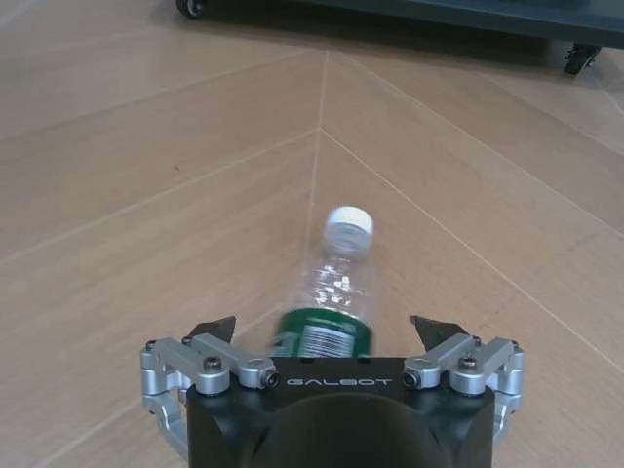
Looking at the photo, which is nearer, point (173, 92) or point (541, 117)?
point (173, 92)

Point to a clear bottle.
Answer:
(336, 283)

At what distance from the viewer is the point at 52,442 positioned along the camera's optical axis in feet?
0.666

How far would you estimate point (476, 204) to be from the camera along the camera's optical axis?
362mm

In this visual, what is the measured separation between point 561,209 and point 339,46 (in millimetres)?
358

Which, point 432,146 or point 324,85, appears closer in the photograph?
point 432,146

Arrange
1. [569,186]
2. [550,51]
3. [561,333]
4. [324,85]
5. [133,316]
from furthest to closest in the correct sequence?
[550,51] > [324,85] > [569,186] > [561,333] > [133,316]

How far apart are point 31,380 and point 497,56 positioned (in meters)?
0.679

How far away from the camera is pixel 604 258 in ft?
1.099

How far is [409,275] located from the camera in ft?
0.982

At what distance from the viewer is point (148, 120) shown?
0.390 m

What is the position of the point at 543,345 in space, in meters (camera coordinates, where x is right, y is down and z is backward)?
(0.169, 0.077, -0.272)

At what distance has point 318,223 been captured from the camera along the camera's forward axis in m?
0.325

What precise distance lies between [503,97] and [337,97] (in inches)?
8.99

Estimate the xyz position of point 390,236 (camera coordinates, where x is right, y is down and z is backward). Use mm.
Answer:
(70, -1, -324)

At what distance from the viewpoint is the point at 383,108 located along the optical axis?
45.0cm

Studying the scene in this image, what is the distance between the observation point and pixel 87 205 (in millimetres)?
310

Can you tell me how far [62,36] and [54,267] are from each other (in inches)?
14.82
